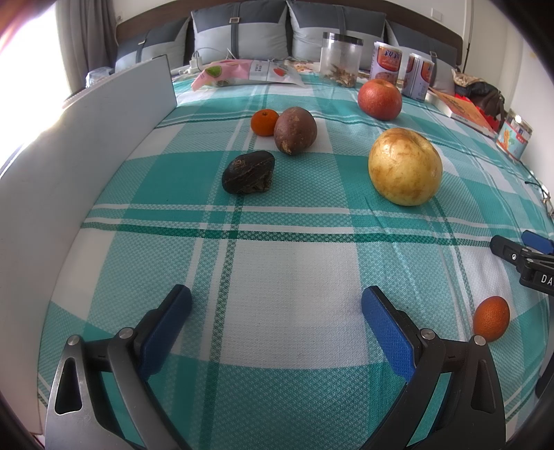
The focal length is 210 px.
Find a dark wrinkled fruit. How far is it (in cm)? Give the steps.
Location: (249, 172)
Endpoints: (223, 173), (272, 171)
Size in the image = √((272 - 223)² + (173 - 171)²) = 49 px
True size ≈ 3.5 cm
Depth = focal length × true size / size in the image = 210 × 3.5 / 49 = 15.0 cm
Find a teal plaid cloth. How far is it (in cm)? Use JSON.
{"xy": [276, 360], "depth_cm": 9.1}
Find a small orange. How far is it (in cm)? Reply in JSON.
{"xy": [262, 122], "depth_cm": 19.9}
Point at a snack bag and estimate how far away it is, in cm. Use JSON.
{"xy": [228, 72], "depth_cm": 31.7}
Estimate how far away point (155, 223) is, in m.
0.14
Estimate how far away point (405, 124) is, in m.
0.25
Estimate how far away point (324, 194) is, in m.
0.16
